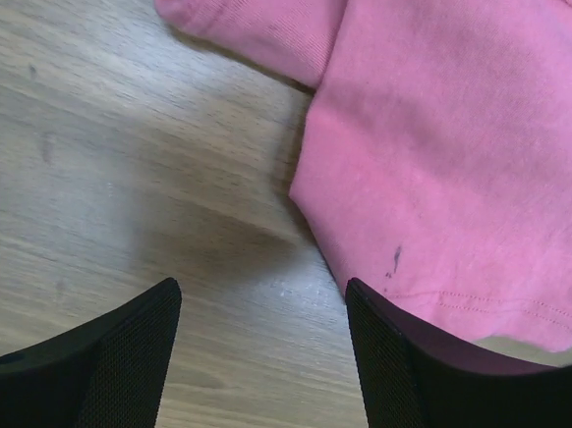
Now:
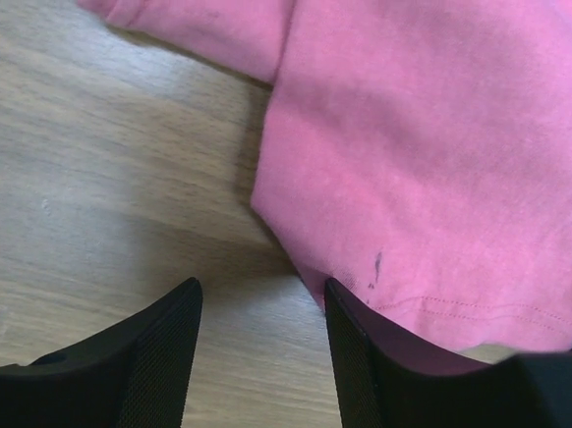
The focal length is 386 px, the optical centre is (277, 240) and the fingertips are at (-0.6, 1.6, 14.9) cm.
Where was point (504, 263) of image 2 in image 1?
[514, 260]
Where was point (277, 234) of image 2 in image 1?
[310, 222]
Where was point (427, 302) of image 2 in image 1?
[443, 296]
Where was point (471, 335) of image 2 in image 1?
[482, 327]
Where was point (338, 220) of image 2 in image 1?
[365, 213]
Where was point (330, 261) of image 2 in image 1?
[354, 250]
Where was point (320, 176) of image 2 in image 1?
[352, 171]
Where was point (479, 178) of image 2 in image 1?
[493, 178]
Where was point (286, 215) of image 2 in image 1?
[320, 206]
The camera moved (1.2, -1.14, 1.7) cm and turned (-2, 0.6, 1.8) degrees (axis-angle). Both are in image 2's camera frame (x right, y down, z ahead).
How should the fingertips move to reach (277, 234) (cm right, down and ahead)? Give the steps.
Match in image 1: (310, 222)
Lens distortion: small
Without the rotation = (310, 222) rotated by (2, -0.6, -1.8) degrees = (305, 208)
Disparity in x = 305 − 277 = 28 px
Pixels from centre = 305 − 277 = 28 px
Depth = (focal length × move right − pixels from centre × move ahead) ÷ disparity = (386 × 1.2 − 28 × 1.7) ÷ 28 = (463.2 − 47.6) ÷ 28 = 415.6 ÷ 28 = 14.8 cm
Right of the camera = (x − centre x) × depth ÷ focal length = (277 − 277) × 14.8 ÷ 386 = 0.0 cm
Down from the camera = (y − centre y) × depth ÷ focal length = (234 − 240) × 14.8 ÷ 386 = -0.2 cm
Offset = (right, down, depth) − fingertips = (0.0, -0.2, 14.8) − (-0.6, 1.6, 14.9) = (0.6, -1.8, -0.1) cm
Between the fingers? maybe
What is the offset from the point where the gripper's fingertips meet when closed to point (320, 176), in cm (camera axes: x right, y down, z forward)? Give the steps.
Match in image 1: (352, 171)
Lens distortion: small
Without the rotation = (352, 171) rotated by (2, -0.6, -1.8) degrees = (346, 155)
Disparity in x = 346 − 320 = 26 px
Pixels from centre = 346 − 277 = 69 px
Depth = (focal length × move right − pixels from centre × move ahead) ÷ disparity = (386 × 1.2 − 69 × 1.7) ÷ 26 = (463.2 − 117.3) ÷ 26 = 345.9 ÷ 26 = 13.3 cm
Right of the camera = (x − centre x) × depth ÷ focal length = (320 − 277) × 13.3 ÷ 386 = 1.5 cm
Down from the camera = (y − centre y) × depth ÷ focal length = (176 − 240) × 13.3 ÷ 386 = -2.2 cm
Offset = (right, down, depth) − fingertips = (1.5, -2.2, 13.3) − (-0.6, 1.6, 14.9) = (2.1, -3.8, -1.6) cm
Between the fingers? no
